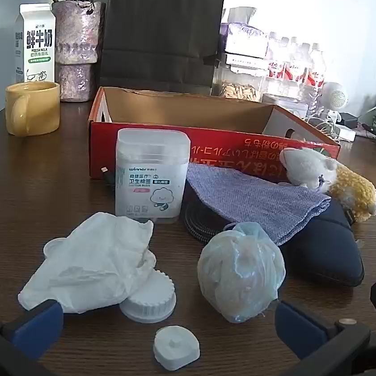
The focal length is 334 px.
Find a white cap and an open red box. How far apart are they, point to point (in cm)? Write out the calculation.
White cap: pixel (148, 302), depth ≈ 21.5 cm
Open red box: pixel (216, 137), depth ≈ 37.4 cm
Gap in the image plane ≈ 16.5 cm
Depth gap = 37.4 − 21.5 = 15.9 cm
Straight-line distance = √(gap in the image plane² + depth gap²) = √(16.5² + 15.9²) = 22.9 cm
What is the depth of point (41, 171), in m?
0.40
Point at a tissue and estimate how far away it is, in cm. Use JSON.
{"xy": [91, 266], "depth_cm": 22.2}
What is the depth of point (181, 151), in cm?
28.6
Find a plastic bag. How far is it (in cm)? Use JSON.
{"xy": [239, 275], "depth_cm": 20.4}
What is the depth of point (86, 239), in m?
0.25
